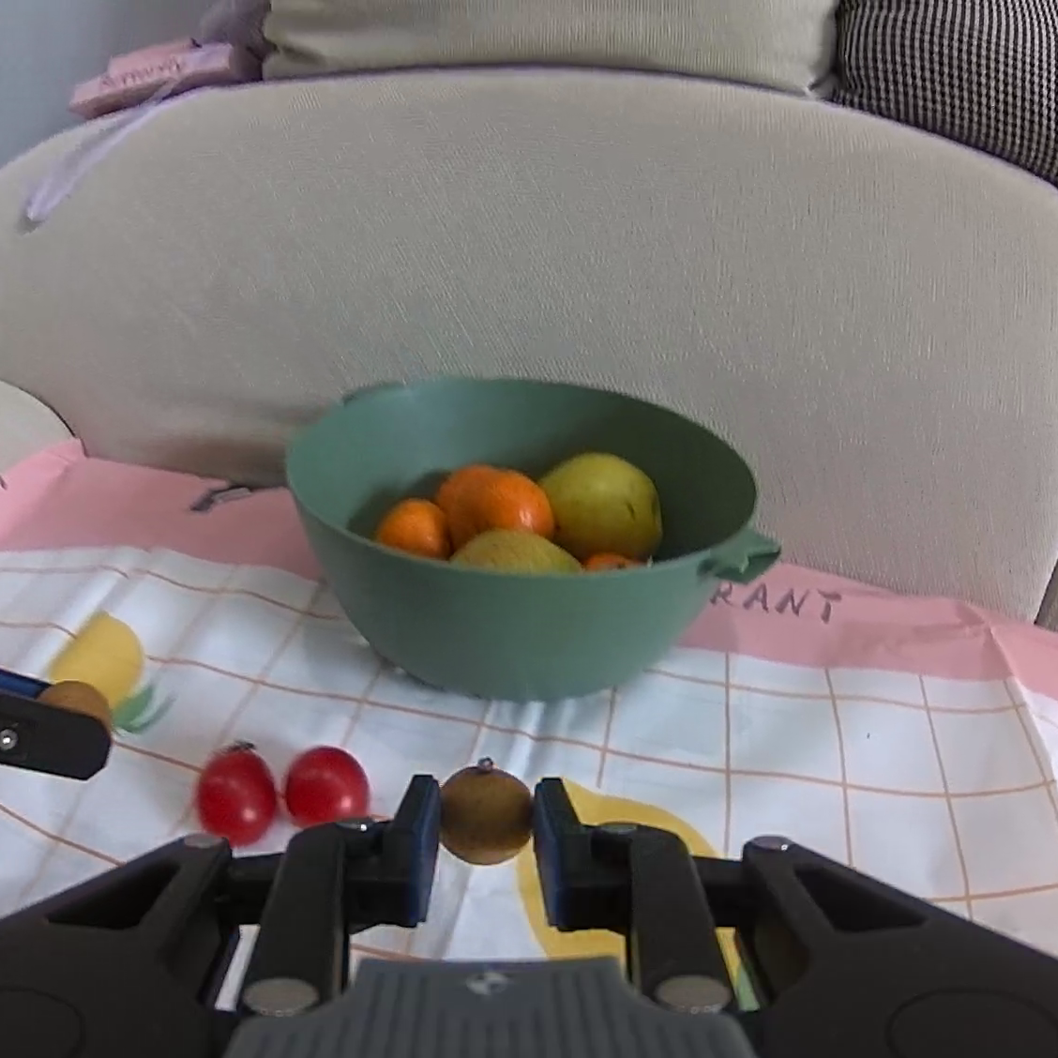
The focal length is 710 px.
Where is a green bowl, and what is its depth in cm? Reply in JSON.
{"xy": [528, 635], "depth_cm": 23.1}
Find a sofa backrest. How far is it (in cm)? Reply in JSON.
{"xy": [500, 260], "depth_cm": 36.5}
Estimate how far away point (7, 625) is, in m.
0.314
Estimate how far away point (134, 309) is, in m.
0.425
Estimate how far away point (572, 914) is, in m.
0.095
